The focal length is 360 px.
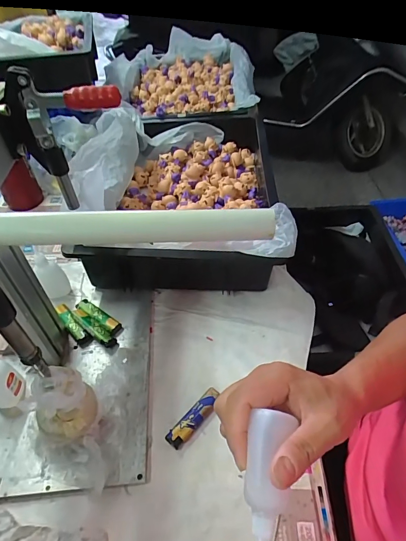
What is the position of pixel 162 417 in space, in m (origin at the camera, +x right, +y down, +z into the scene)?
(-0.049, 0.174, 0.429)

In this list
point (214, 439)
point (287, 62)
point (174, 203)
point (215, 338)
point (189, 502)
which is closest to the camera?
point (189, 502)

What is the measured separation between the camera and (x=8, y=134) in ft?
1.227

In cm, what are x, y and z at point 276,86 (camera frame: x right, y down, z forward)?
(42.9, -106.6, 209.7)

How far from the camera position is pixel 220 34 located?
990mm

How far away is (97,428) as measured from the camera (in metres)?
0.403

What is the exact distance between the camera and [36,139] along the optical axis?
0.395 metres

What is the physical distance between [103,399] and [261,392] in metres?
0.237

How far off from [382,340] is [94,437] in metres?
0.329

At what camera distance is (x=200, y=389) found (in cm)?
45.8

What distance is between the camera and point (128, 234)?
22.6 centimetres

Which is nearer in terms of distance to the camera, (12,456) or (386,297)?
(12,456)

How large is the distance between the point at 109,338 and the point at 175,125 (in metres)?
0.506

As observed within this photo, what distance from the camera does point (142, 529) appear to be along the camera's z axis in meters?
0.353

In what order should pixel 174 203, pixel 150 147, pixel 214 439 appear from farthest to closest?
pixel 150 147 → pixel 174 203 → pixel 214 439

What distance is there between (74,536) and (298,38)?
99.80 inches

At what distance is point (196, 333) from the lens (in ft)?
1.677

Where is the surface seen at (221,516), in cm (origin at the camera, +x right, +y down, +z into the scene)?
(1.9, 24.4, 35.9)

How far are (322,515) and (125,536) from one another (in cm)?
19.4

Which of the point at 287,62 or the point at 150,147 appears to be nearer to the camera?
the point at 150,147

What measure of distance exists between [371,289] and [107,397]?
1.938 feet

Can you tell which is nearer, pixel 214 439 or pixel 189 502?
pixel 189 502

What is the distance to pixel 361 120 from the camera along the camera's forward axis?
184.5 cm
